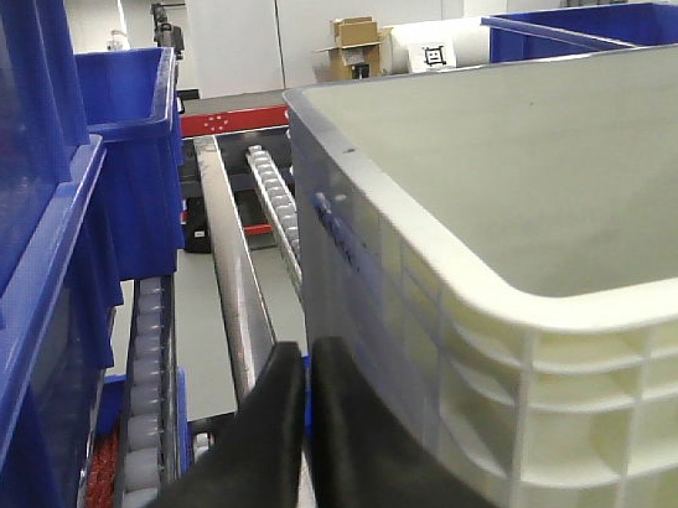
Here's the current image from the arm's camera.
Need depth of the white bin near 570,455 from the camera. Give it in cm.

16

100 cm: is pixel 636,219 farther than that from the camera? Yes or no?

No

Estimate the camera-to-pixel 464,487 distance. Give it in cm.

8

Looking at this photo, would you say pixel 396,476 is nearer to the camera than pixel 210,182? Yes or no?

Yes

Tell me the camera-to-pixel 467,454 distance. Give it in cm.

17

